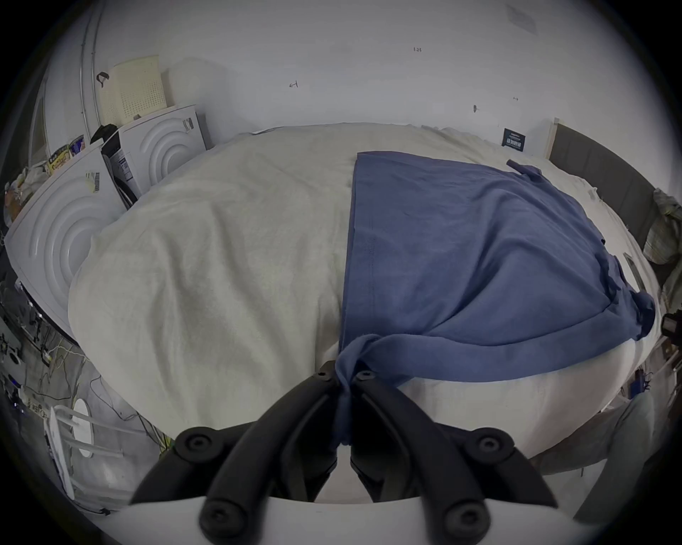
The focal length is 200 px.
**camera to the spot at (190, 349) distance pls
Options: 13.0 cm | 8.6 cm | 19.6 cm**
13.0 cm

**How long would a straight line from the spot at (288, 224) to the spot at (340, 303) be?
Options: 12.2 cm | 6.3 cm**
12.2 cm

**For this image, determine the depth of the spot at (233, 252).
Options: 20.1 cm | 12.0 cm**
20.1 cm

